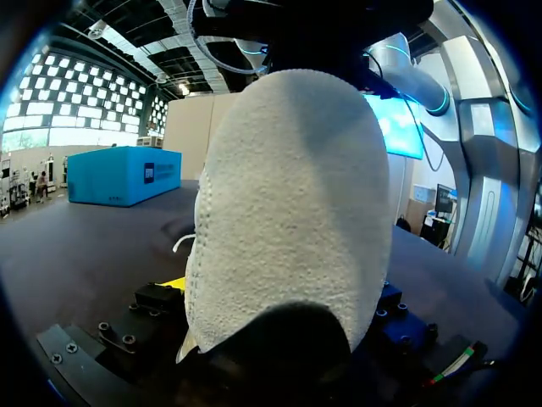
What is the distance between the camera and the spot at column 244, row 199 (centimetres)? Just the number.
4.9
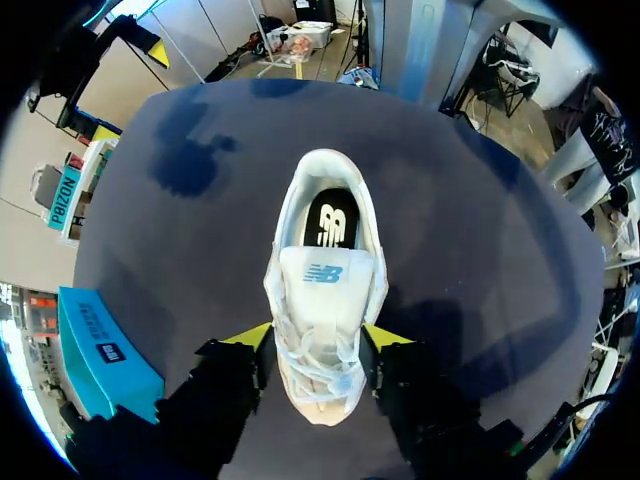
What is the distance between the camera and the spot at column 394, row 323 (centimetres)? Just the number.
23.4
